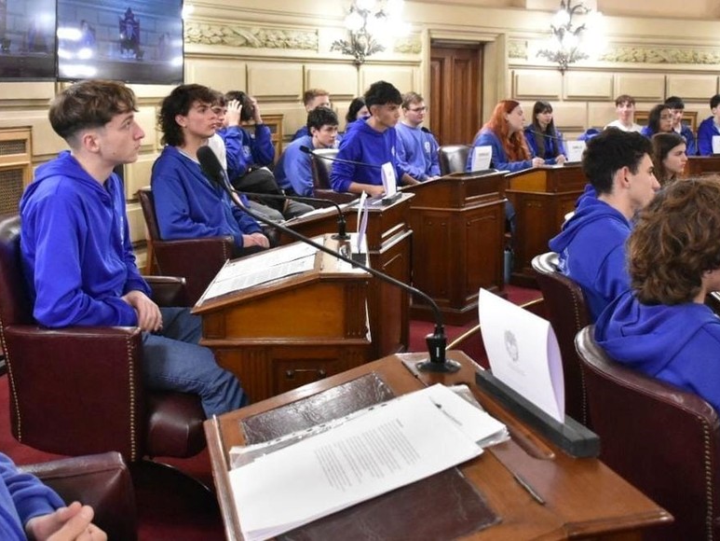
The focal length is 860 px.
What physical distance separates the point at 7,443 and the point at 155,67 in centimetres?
259

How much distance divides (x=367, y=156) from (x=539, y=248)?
155 cm

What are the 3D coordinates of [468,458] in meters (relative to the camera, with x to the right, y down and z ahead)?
(0.15, 0.25, 1.17)

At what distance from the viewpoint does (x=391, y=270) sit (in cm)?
386

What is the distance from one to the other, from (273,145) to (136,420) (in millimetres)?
4718

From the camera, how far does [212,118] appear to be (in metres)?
3.84

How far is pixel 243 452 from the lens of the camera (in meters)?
1.28

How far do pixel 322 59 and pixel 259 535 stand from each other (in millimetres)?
7109

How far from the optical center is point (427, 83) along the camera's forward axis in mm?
8896

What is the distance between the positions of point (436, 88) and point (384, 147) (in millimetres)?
4492

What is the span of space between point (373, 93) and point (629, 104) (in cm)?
445

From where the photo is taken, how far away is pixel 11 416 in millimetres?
2448

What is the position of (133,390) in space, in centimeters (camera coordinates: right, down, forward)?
(-60, 32, 229)

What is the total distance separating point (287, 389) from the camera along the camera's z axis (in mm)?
2428

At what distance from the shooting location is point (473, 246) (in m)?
4.93

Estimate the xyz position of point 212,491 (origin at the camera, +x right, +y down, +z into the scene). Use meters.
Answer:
(-0.47, 0.70, 2.74)

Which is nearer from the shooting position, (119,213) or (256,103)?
(119,213)

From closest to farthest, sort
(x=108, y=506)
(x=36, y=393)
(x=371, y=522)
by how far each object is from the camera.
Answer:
(x=371, y=522)
(x=108, y=506)
(x=36, y=393)

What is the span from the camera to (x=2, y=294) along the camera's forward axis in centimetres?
231

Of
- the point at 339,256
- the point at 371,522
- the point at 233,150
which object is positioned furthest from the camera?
the point at 233,150

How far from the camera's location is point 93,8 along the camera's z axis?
14.6 ft

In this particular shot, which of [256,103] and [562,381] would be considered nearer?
[562,381]

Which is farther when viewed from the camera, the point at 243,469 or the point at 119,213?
the point at 119,213
